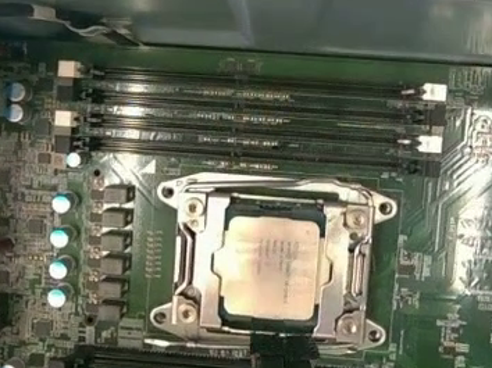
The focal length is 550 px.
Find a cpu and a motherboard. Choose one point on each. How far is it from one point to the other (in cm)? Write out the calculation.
Cpu: pixel (271, 274), depth ≈ 23.5 cm
Motherboard: pixel (473, 282), depth ≈ 23.9 cm
Gap across the image ≈ 8.8 cm
Depth gap = 23.9 − 23.5 = 0.4 cm
Straight-line distance = √(gap across the image² + depth gap²) = √(8.8² + 0.4²) = 8.8 cm
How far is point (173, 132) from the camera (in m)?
0.241
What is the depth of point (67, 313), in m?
0.249
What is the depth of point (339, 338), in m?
0.237
